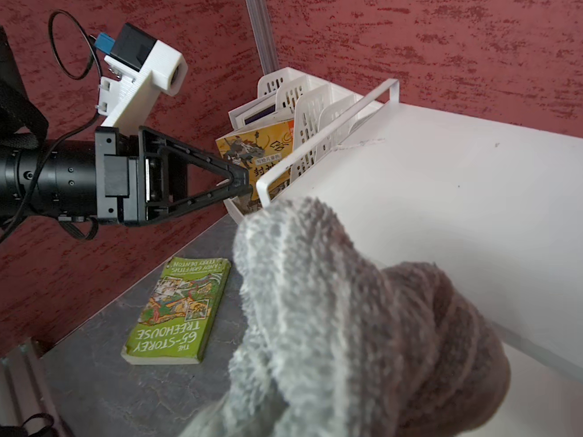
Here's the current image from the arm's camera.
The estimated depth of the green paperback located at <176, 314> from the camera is 594 mm.
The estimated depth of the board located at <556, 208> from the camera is 180 mm.
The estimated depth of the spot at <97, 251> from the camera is 699 mm.
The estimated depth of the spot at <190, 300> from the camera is 610 mm.
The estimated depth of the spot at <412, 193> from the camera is 221 mm.
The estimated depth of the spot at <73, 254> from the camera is 669 mm.
